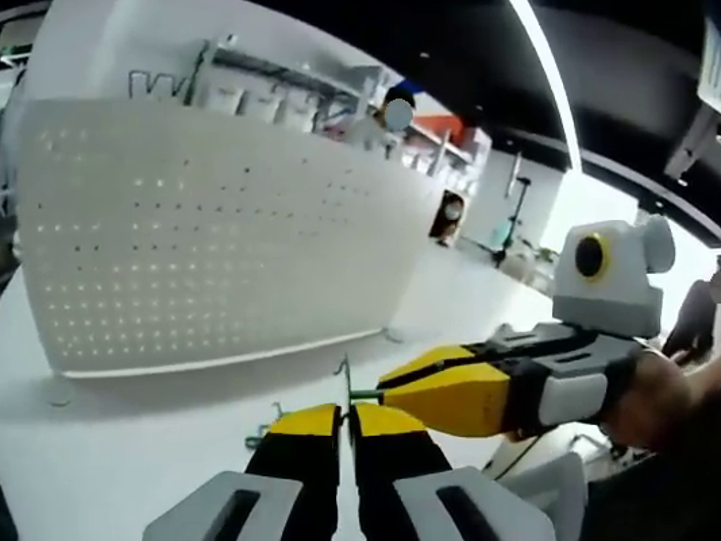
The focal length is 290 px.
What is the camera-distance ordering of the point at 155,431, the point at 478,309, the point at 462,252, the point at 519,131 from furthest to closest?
the point at 519,131 → the point at 462,252 → the point at 478,309 → the point at 155,431

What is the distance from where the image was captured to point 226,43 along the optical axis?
4.679 feet

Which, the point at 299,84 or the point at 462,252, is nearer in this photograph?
the point at 462,252

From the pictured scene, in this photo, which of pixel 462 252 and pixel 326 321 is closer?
pixel 326 321

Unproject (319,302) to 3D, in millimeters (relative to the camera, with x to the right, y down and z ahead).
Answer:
(-73, 57, 502)

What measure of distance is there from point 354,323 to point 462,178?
14.962ft

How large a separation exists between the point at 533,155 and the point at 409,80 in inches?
121.92

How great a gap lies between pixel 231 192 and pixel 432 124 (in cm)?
439.1

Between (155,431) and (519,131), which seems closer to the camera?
(155,431)

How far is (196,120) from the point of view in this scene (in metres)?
0.244

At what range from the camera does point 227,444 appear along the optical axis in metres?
0.287

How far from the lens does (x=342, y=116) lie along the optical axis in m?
2.871

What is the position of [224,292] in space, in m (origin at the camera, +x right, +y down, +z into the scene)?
(-0.188, 0.030, 0.368)

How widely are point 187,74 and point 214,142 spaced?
2.552 meters

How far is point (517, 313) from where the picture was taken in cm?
113.7

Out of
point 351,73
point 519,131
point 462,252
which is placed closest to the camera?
point 462,252

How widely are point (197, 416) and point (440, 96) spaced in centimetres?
454.6

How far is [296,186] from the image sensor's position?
0.370 m

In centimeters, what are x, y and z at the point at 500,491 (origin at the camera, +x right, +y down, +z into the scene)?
(3.5, 5.3, 4.7)

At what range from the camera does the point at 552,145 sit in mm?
3885

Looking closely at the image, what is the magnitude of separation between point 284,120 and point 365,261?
2.007 metres

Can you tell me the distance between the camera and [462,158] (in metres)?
4.107

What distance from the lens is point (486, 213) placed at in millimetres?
4828
